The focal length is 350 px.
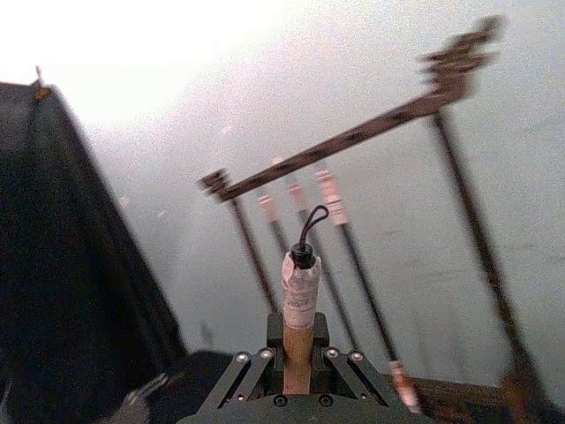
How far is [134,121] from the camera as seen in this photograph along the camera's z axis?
773 mm

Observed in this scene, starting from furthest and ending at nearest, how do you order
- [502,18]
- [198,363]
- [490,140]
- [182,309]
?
[182,309] > [198,363] > [490,140] > [502,18]

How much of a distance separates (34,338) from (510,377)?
98.5 centimetres

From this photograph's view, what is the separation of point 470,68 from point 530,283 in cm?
23.5

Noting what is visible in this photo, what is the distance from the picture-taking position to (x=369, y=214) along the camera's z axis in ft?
1.44

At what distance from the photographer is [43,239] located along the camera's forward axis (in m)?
0.90

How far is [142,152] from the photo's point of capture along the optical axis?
2.612 ft

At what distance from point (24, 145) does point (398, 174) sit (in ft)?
3.23

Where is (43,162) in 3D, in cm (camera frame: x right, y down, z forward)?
(-64.3, -13.4, 93.5)

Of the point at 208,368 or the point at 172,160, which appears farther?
the point at 208,368

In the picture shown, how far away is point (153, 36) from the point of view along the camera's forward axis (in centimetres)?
62.5

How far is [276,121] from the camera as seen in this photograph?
0.49 metres

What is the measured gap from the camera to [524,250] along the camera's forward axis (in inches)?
13.10

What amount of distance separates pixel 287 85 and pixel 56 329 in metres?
0.84

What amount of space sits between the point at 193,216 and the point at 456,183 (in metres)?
0.58

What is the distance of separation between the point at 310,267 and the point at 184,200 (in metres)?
0.66

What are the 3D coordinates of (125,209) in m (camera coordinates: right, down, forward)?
(-0.434, -0.007, 0.972)

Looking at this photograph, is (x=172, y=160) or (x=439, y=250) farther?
(x=172, y=160)

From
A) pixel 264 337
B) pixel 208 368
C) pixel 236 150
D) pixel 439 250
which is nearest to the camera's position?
pixel 439 250

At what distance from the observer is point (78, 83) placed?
915 mm

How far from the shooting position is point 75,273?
91.8cm

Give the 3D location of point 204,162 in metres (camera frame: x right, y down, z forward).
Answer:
(-0.142, -0.094, 0.647)

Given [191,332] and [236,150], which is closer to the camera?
[236,150]
